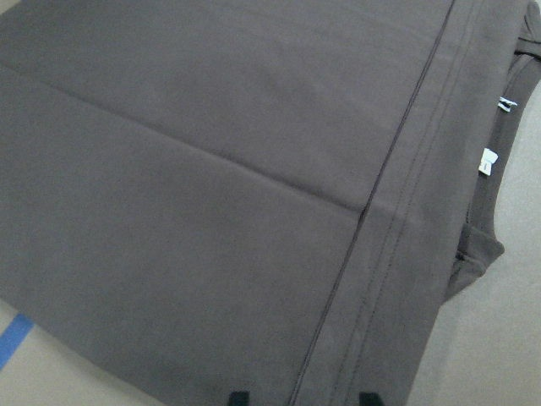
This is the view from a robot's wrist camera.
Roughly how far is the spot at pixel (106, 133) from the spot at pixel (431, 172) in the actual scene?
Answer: ~7.6 inches
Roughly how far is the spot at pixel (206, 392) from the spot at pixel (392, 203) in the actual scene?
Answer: ~5.5 inches
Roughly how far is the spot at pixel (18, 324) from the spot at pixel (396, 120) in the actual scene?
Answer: ~9.2 inches
